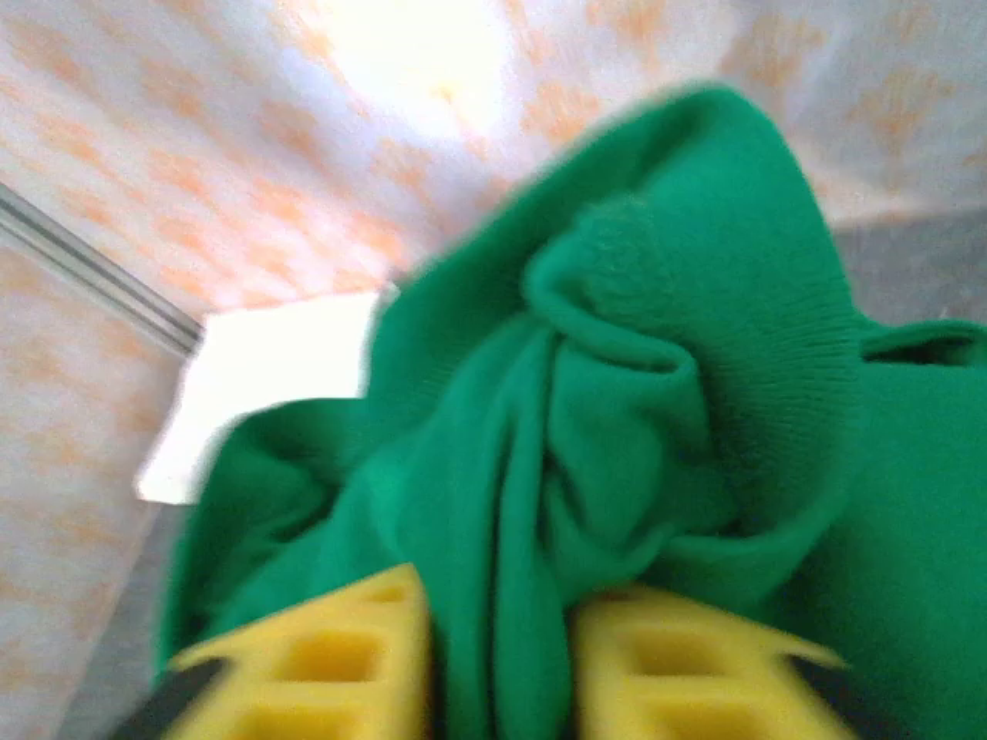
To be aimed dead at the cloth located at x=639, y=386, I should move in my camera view up.
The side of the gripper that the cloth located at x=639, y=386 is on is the right.
